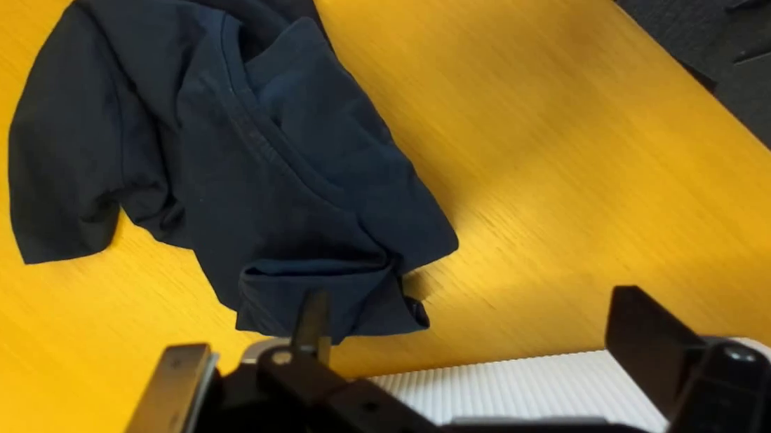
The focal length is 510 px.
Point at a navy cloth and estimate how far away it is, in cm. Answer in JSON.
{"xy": [200, 121], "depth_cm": 33.7}
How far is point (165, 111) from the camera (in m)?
0.347
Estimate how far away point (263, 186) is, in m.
0.329
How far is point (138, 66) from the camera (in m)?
0.346
